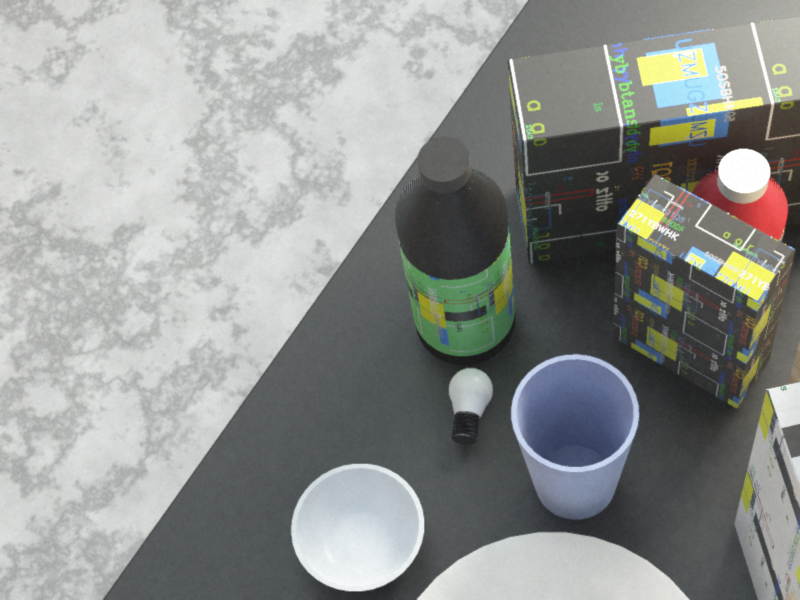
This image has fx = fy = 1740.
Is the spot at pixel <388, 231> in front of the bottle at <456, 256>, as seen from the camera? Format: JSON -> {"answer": false}
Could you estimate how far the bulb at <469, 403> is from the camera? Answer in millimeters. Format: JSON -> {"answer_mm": 1124}
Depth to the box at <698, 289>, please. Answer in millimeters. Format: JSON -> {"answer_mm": 1026}
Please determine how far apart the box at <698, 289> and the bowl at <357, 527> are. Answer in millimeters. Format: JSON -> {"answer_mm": 269}
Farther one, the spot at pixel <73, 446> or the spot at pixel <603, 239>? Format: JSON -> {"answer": "spot at pixel <73, 446>"}
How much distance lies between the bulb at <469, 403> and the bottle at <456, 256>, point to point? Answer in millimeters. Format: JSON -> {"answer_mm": 133}
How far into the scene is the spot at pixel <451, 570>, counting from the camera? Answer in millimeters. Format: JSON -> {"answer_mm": 1076}
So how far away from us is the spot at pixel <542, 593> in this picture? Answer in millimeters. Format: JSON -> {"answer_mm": 1081}
